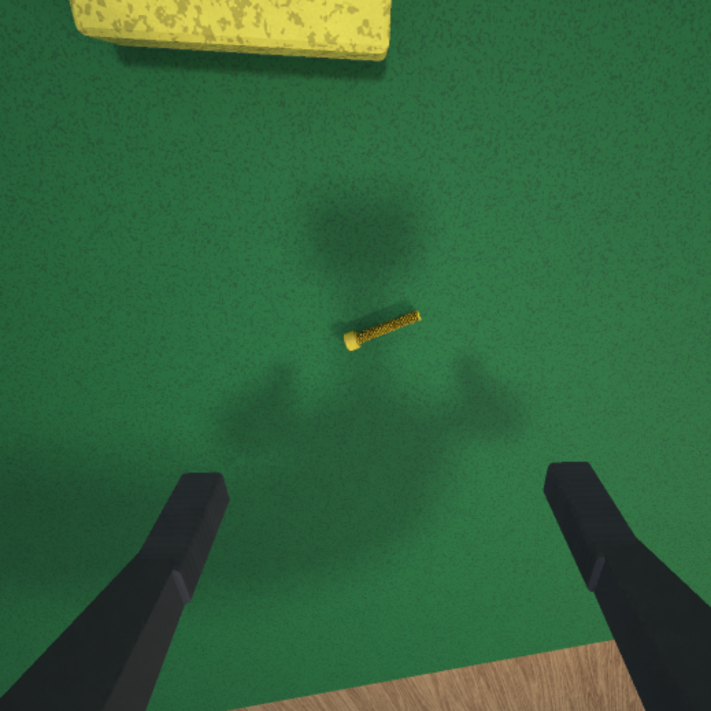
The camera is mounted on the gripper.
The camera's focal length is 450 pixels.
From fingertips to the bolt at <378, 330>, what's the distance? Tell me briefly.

Close to 0.13 m.

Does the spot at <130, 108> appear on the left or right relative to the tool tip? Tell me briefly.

Looks like left.

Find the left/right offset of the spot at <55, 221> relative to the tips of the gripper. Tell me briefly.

0.15 m left, more or less.

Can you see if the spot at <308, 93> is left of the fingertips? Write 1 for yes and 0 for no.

1

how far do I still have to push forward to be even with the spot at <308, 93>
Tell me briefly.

0.13 m forward.

